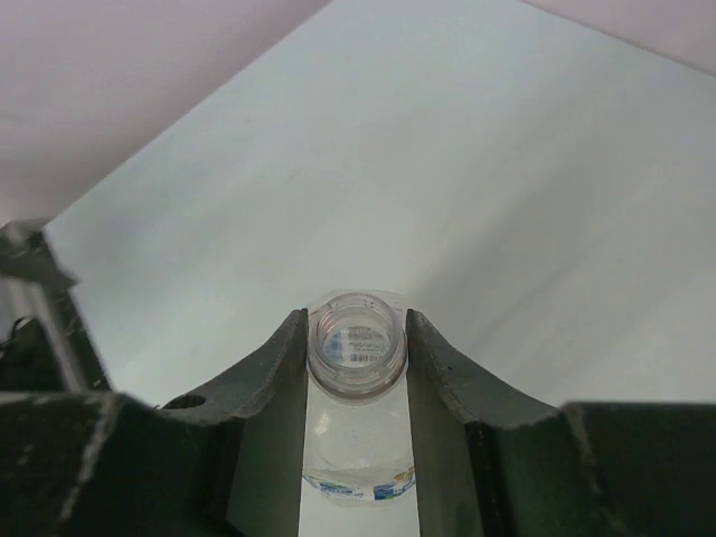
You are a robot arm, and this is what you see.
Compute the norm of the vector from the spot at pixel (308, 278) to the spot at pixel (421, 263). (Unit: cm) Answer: 12.4 centimetres
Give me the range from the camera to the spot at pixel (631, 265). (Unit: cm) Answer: 39.5 centimetres
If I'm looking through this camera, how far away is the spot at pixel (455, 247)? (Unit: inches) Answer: 17.7 inches
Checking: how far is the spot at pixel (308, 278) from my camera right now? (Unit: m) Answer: 0.478 metres
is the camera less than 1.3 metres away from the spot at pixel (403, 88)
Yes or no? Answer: yes
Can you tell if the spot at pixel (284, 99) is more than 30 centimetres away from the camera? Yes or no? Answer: yes
